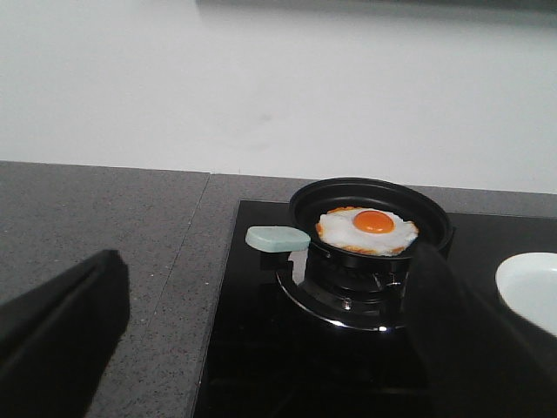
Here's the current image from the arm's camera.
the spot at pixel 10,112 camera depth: 687mm
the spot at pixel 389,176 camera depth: 737mm
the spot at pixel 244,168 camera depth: 733mm
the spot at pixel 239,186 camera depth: 691mm
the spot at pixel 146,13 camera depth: 616mm
